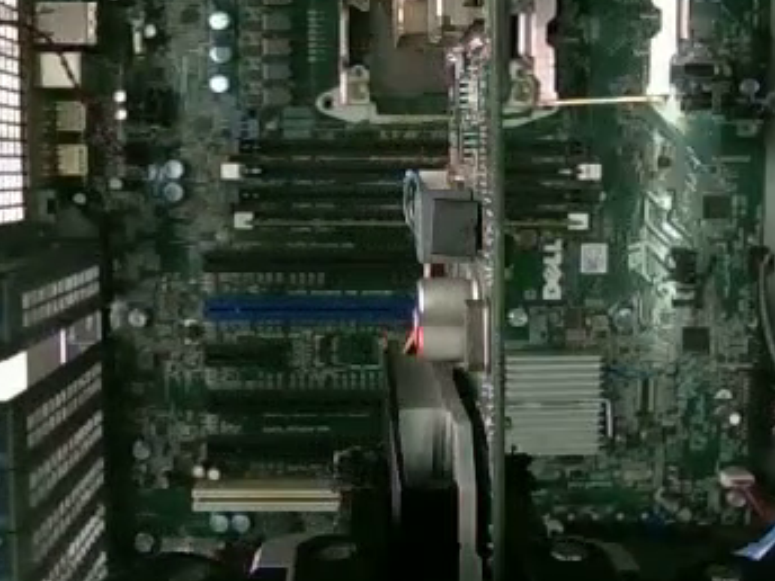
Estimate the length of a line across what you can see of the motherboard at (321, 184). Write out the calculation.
True size: about 30.4 cm
Endpoints: (48, 184), (762, 184)
Size in the image = 762 - 48 = 714 px
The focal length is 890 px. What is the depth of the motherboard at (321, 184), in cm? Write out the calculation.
Distance from the camera = focal length * true size / size in the image = 890 * 30.4 / 714 = 37.9 cm
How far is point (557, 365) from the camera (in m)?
0.384
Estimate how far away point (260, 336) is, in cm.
38.6
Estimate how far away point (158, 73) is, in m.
0.377
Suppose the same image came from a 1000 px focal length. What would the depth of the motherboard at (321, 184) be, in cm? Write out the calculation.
Distance from the camera = focal length * true size / size in the image = 1000 * 30.4 / 714 = 42.6 cm
